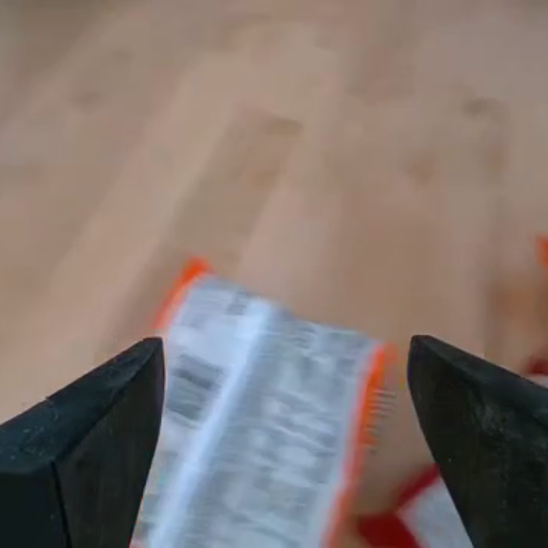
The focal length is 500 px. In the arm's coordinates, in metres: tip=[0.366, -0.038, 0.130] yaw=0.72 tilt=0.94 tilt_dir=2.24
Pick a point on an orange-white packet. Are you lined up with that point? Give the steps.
Orange-white packet: pixel (264, 404)
Going straight down, the gripper lands at: (253, 471)
Error right in the picture ≈ 0.005 m
Error up in the picture ≈ 0.027 m
Picture right, in the arm's axes = (cos(yaw), sin(yaw)) = (cos(0.72), sin(0.72)) = (0.752, 0.659)
Picture up, in the arm's axes = (-sin(yaw), cos(yaw)) = (-0.659, 0.752)
Move = error right × picture right + error up × picture up = 0.005 × (0.752, 0.659) + 0.027 × (-0.659, 0.752) = (-0.014, 0.024) m
Goal = tip + move = (0.366, -0.038) + (-0.014, 0.024) = (0.352, -0.014) m
Length of the move = √((-0.014)² + 0.024²) = 0.028 m
Lined up (within 0.02 m)? 0.028 ≥ 0.02, so no
